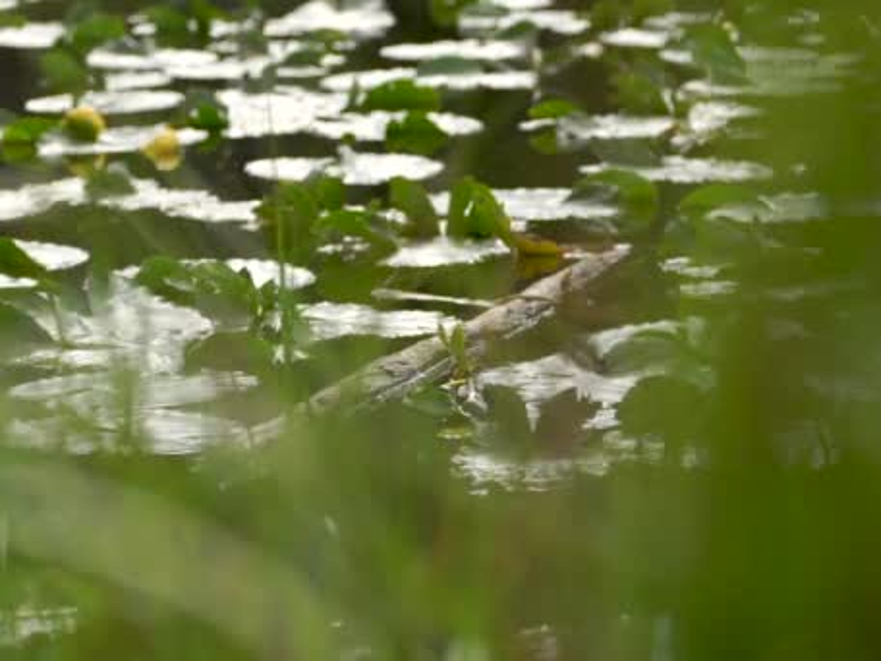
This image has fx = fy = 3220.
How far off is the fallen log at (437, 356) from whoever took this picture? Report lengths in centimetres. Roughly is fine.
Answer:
369 centimetres.
